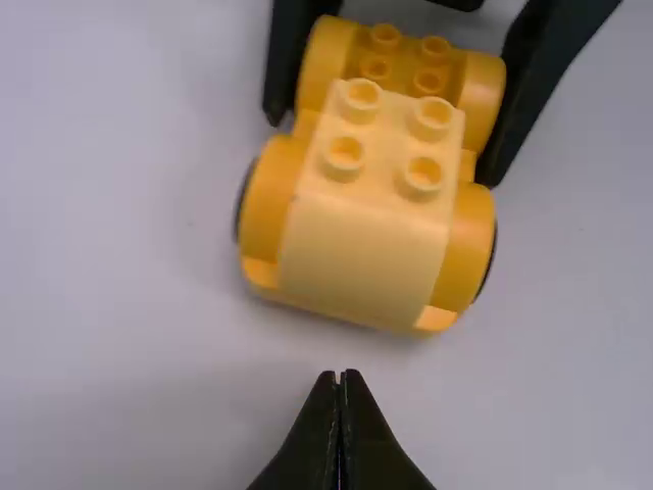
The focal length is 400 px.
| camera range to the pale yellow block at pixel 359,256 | 8.0 cm |
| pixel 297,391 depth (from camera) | 10.2 cm |
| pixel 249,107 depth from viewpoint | 13.8 cm |
